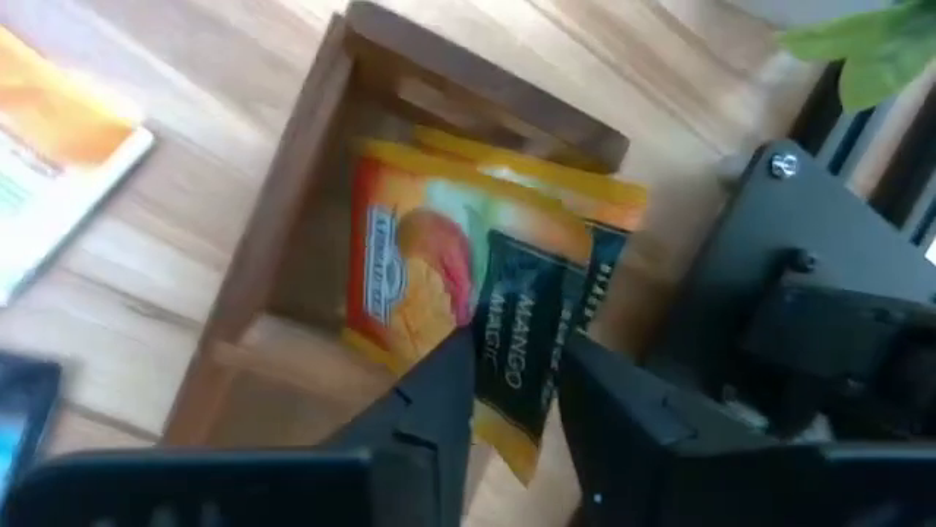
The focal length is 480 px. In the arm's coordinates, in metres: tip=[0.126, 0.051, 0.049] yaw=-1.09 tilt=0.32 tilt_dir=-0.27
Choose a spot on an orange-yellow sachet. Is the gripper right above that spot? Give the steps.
Orange-yellow sachet: at (424, 264)
Spot straight below the gripper: (521, 345)
Offset right in the image ≈ -0.020 m
Offset up in the image ≈ 0.017 m
Image right, in the arm's axes = (cos(yaw), sin(yaw)) = (cos(-1.09), sin(-1.09)) = (0.462, -0.887)
Image up, in the arm's axes = (-sin(yaw), cos(yaw)) = (0.887, 0.462)
Move = offset right × image right + offset up × image up = -0.020 × (0.462, -0.887) + 0.017 × (0.887, 0.462) = (0.006, 0.026) m
Target = tip + move = (0.126, 0.051) + (0.006, 0.026) = (0.132, 0.077) m
Length of the move = √(0.006² + 0.026²) = 0.027 m
Lined up (within 0.02 m)? 0.027 ≥ 0.02, so no
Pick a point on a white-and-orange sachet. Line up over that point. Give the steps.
White-and-orange sachet: at (60, 161)
Spot straight below the gripper: (521, 345)
Offset right in the image ≈ -0.120 m
Offset up in the image ≈ 0.043 m
Image right, in the arm's axes = (cos(yaw), sin(yaw)) = (cos(-1.09), sin(-1.09)) = (0.462, -0.887)
Image up, in the arm's axes = (-sin(yaw), cos(yaw)) = (0.887, 0.462)
Move = offset right × image right + offset up × image up = -0.120 × (0.462, -0.887) + 0.043 × (0.887, 0.462) = (-0.017, 0.126) m
Target = tip + move = (0.126, 0.051) + (-0.017, 0.126) = (0.109, 0.177) m
Length of the move = √((-0.017)² + 0.126²) = 0.127 m
Lined up before the move (within 0.02 m)? 0.127 ≥ 0.02, so no
